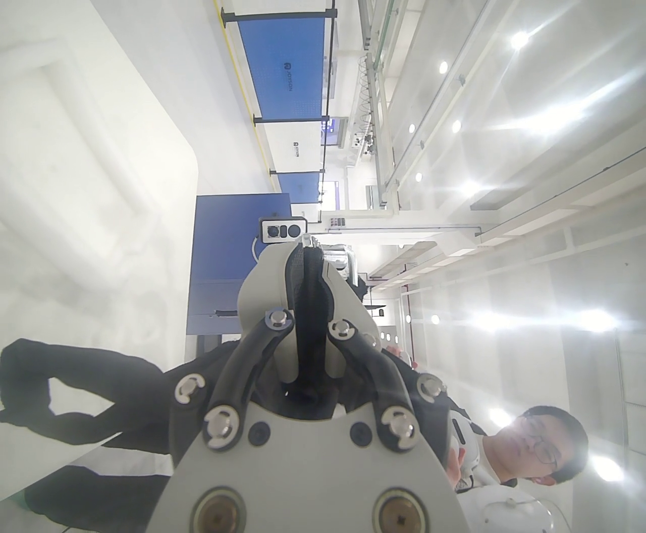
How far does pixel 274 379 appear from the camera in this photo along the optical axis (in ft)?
0.311

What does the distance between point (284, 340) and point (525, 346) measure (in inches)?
231.46

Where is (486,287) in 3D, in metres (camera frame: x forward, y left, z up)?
(5.152, -3.768, -0.466)

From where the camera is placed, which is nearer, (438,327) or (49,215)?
(49,215)

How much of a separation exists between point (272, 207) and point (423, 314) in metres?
7.089

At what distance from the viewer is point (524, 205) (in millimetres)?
4127

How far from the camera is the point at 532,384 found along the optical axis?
403.7cm

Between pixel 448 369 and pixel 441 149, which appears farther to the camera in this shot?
pixel 448 369

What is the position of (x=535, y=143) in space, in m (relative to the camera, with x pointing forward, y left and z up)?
(3.329, -3.267, 1.808)

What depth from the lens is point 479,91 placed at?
3.839 m

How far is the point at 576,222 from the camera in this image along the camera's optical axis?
3508mm

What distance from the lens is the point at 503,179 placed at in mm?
4000

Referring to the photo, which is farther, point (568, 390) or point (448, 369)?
point (448, 369)

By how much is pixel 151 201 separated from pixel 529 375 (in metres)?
5.972

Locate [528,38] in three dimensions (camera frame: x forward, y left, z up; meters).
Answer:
(2.851, -2.920, 3.094)

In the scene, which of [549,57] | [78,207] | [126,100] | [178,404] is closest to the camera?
[178,404]

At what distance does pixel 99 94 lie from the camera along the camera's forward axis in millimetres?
313

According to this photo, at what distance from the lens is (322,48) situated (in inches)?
101.18

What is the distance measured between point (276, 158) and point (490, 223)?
4.629m

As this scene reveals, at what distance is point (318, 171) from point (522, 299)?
4539 millimetres

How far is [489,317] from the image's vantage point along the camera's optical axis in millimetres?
5004

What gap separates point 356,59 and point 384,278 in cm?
585.2

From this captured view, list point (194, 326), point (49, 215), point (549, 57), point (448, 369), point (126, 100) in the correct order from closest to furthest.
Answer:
point (49, 215) < point (126, 100) < point (194, 326) < point (549, 57) < point (448, 369)
